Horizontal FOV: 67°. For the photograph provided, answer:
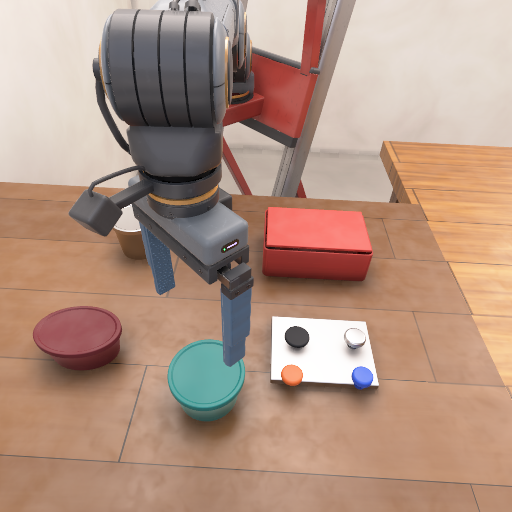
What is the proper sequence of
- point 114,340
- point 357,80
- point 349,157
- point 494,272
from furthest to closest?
point 349,157 > point 357,80 > point 494,272 > point 114,340

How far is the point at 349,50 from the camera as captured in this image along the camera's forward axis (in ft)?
7.57

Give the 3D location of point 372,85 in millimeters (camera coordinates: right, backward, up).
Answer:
(735, -2434, 1076)

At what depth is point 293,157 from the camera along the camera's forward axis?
1.10m

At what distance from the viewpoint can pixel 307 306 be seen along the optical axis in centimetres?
69.2

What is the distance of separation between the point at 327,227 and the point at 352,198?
167.2 cm

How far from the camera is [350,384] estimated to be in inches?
22.29

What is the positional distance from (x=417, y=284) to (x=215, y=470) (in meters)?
0.49

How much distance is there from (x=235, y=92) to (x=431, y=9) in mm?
1757

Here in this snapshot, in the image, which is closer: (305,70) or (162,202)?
(162,202)

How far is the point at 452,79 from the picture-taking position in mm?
2389

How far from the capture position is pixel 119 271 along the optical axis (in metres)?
0.74

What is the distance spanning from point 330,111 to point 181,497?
2505 millimetres

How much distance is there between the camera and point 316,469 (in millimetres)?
490

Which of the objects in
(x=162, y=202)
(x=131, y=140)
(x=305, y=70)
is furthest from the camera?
(x=305, y=70)

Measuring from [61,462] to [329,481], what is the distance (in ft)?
1.11

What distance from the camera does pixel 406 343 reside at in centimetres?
63.9

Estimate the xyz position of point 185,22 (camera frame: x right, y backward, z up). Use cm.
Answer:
(-4.5, -24.4, 14.8)

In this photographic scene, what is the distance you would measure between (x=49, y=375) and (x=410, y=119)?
8.639 ft

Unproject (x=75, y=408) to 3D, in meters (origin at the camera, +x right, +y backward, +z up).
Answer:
(-0.252, -0.539, -0.213)

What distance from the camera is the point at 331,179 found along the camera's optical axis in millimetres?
2481

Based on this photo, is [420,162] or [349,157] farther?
[349,157]

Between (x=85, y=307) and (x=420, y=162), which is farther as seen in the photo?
(x=420, y=162)
